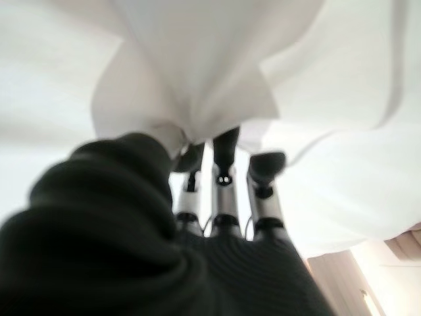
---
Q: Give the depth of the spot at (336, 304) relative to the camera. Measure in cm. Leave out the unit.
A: 222
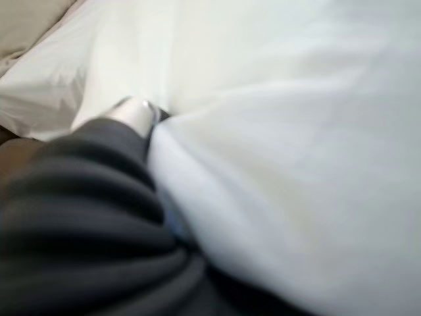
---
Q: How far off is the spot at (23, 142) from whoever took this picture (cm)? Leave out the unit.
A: 56
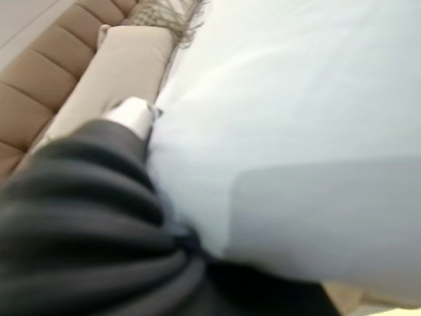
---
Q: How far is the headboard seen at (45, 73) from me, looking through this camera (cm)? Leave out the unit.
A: 81
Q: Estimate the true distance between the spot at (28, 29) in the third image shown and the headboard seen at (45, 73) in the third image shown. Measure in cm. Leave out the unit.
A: 32
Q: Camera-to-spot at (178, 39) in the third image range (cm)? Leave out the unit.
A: 89
